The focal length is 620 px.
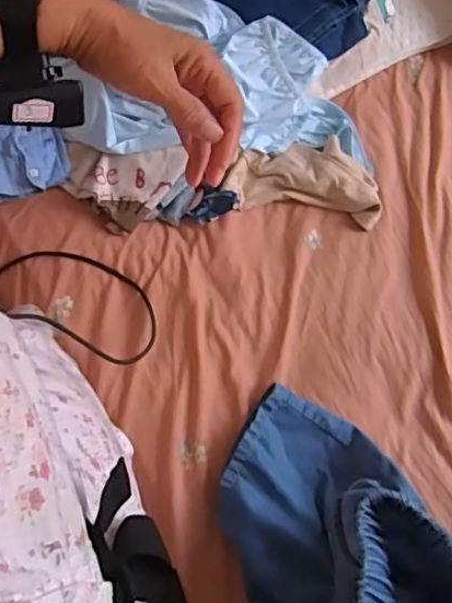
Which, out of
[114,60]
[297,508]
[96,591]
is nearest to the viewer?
[96,591]

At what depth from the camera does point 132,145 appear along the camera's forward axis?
753 mm

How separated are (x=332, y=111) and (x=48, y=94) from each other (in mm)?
523

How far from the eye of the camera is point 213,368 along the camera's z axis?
0.74 metres

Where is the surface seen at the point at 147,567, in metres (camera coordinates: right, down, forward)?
(-0.044, 0.145, 0.366)

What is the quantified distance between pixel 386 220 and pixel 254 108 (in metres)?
0.22

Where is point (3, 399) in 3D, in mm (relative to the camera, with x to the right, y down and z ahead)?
(-87, 36, 248)

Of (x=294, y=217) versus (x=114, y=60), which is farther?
(x=294, y=217)

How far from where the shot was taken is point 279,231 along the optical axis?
0.78 metres

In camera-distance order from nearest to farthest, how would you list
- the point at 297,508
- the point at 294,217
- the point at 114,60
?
the point at 114,60, the point at 297,508, the point at 294,217

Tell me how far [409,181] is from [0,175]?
0.52 m

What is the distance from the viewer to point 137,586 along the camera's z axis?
0.36 m

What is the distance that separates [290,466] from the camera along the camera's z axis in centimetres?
71.6

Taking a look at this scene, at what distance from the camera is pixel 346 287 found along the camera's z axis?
2.505 feet

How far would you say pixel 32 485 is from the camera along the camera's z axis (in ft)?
0.84

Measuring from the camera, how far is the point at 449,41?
32.30 inches

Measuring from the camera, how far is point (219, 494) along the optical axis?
70.4 centimetres

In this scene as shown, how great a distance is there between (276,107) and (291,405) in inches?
14.11

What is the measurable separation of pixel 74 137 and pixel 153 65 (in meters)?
0.45

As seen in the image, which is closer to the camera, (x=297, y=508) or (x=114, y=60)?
(x=114, y=60)

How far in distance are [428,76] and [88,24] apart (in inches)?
23.78

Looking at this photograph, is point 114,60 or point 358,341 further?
point 358,341

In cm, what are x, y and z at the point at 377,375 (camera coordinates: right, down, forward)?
(18.0, 8.3, 75.0)
